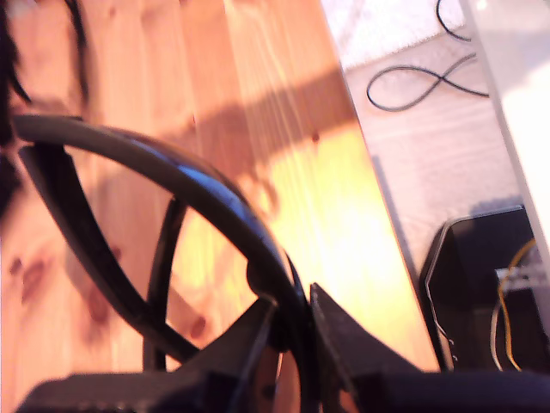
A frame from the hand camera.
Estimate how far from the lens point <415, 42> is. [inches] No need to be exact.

39 in.

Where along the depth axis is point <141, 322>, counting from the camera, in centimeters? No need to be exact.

12 cm.

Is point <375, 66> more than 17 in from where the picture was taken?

Yes.

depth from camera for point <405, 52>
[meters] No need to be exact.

1.00 m.

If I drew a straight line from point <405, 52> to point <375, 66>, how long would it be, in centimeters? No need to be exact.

8 cm.

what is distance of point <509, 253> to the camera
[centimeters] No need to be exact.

71 cm.

